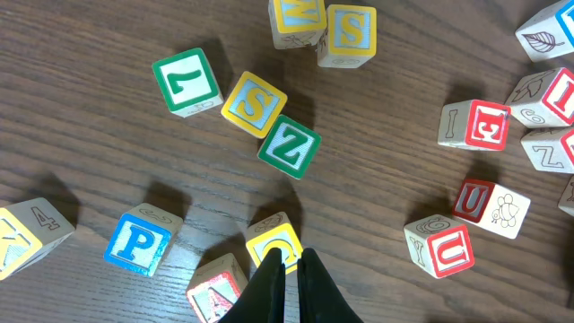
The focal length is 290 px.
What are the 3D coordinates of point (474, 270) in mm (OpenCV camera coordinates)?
(147, 86, 229)

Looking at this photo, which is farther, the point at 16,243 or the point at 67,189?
the point at 67,189

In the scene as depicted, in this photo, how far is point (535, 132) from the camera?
22.1 centimetres

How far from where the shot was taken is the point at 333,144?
8.22 inches

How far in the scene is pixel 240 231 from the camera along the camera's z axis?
0.204m

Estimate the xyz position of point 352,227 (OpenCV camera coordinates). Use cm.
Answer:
(4.7, 4.8, 21.4)

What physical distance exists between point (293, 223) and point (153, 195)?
98mm

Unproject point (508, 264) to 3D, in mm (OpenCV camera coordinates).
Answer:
(176, 83, 232)

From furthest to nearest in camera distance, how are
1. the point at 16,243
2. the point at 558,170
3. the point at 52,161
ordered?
the point at 558,170 > the point at 52,161 > the point at 16,243

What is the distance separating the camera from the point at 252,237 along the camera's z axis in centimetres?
17.9

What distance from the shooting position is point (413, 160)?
0.217 metres

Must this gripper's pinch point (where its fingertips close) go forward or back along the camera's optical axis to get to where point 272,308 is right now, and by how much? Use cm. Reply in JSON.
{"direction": "back", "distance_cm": 3.1}

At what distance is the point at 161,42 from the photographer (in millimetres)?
191

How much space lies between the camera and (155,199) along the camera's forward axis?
19.5cm

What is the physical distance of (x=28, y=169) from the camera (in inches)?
7.27

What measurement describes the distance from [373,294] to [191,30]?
0.751 feet

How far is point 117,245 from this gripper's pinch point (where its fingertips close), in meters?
0.120

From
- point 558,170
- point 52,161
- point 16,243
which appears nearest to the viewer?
point 16,243

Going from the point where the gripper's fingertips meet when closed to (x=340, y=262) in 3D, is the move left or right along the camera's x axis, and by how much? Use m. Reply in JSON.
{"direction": "right", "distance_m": 0.038}

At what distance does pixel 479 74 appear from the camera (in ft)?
0.721

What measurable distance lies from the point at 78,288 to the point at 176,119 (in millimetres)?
130

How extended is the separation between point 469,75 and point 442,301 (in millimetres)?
175

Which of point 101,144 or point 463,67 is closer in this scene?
point 101,144

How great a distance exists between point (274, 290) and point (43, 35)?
0.219 meters

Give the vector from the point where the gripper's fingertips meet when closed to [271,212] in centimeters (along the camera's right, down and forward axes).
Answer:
(-1.2, 0.2, 11.1)

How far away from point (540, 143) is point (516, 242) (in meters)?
0.081
